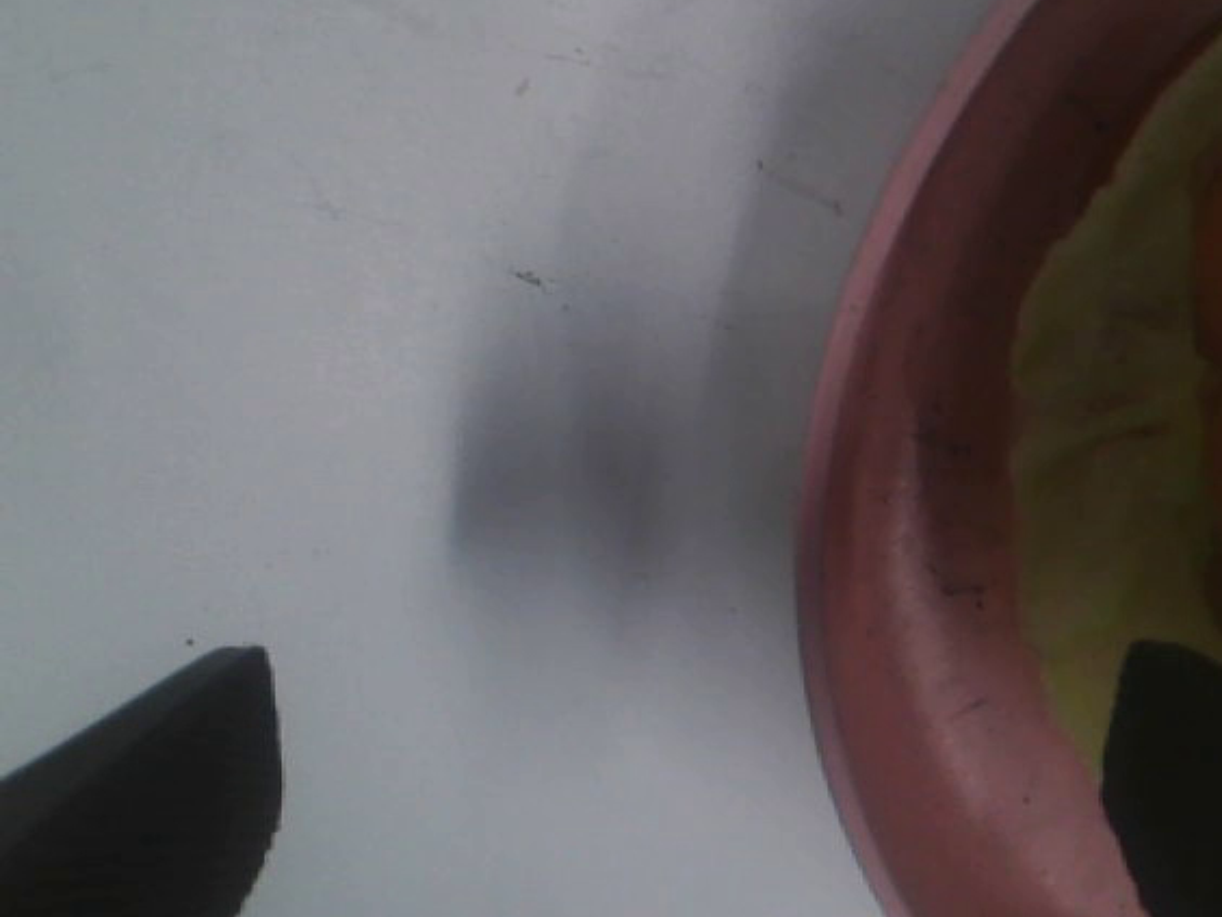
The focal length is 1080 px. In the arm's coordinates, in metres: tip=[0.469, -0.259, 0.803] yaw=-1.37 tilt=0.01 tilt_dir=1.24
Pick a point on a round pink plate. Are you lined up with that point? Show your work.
Round pink plate: pixel (889, 553)
Spot straight below the gripper: (690, 536)
Error right in the image: about 0.028 m
Error up in the image: about 0.002 m
Image right, in the arm's axes = (cos(yaw), sin(yaw)) = (cos(-1.37), sin(-1.37)) = (0.199, -0.980)
Image up, in the arm's axes = (-sin(yaw), cos(yaw)) = (0.980, 0.199)
Move = error right * image right + error up * image up = 0.028 * (0.199, -0.980) + 0.002 * (0.980, 0.199) = (0.008, -0.027) m
Goal = tip + move = (0.469, -0.259) + (0.008, -0.027) = (0.477, -0.286) m
Length of the move = sqrt(0.008^2 + (-0.027)^2) = 0.028 m
Lined up (within 0.02 m)? 0.028 >= 0.02, so no
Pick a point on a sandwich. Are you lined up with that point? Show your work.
Sandwich: pixel (1214, 380)
Spot straight below the gripper: (690, 536)
Error right in the image: about 0.057 m
Error up in the image: about 0.036 m
Image right, in the arm's axes = (cos(yaw), sin(yaw)) = (cos(-1.37), sin(-1.37)) = (0.199, -0.980)
Image up, in the arm's axes = (-sin(yaw), cos(yaw)) = (0.980, 0.199)
Move = error right * image right + error up * image up = 0.057 * (0.199, -0.980) + 0.036 * (0.980, 0.199) = (0.047, -0.049) m
Goal = tip + move = (0.469, -0.259) + (0.047, -0.049) = (0.516, -0.308) m
Length of the move = sqrt(0.047^2 + (-0.049)^2) = 0.068 m
Lined up (within 0.02 m)? 0.068 >= 0.02, so no
